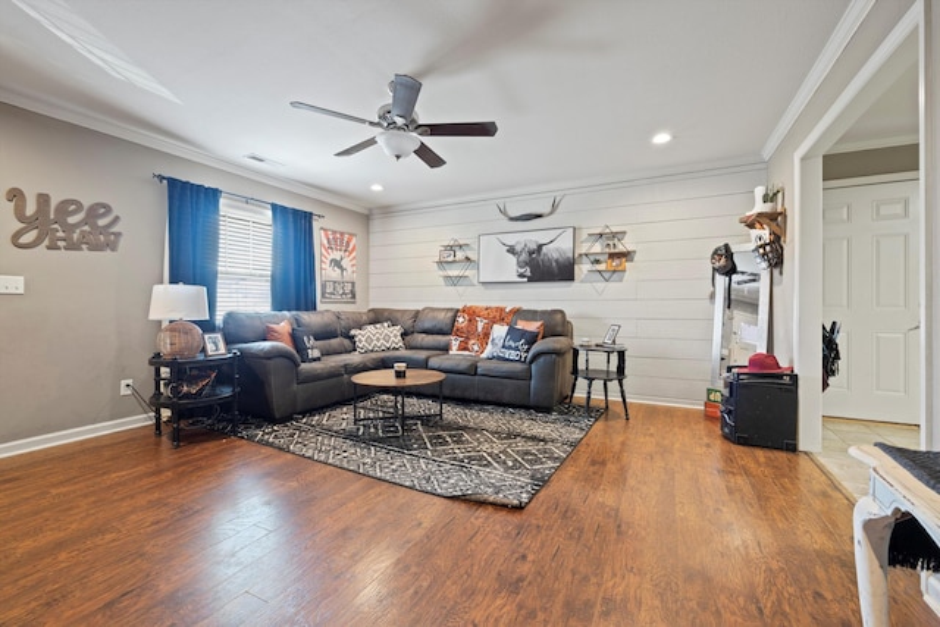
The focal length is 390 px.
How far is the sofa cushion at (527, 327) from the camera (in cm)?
433.6
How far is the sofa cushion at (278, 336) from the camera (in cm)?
401.6
